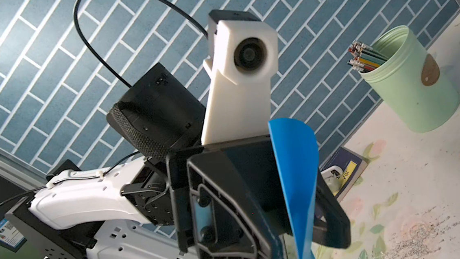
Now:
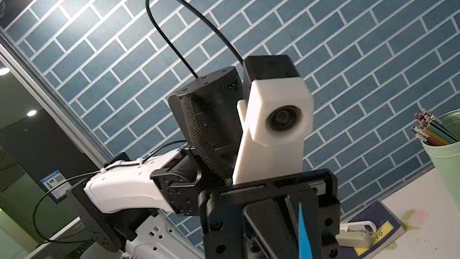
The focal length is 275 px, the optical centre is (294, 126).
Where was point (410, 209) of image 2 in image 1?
[369, 144]
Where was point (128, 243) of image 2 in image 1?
[89, 251]
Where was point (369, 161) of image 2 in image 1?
[325, 113]
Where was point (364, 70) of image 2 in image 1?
[297, 24]
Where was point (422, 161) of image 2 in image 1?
[374, 98]
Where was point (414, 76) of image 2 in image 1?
[346, 18]
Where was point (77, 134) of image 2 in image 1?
[15, 173]
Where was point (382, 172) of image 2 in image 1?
[340, 120]
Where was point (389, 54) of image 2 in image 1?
[317, 1]
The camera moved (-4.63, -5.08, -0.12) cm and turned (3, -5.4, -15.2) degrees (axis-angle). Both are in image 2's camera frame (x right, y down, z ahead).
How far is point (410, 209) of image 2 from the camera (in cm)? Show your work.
In image 1: (369, 144)
Lens distortion: small, but non-square pixels can throw off triangulation
Depth ≈ 59.8 cm
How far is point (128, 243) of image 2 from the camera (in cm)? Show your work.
In image 1: (89, 251)
Lens distortion: small, but non-square pixels can throw off triangulation
Depth ≈ 41.3 cm
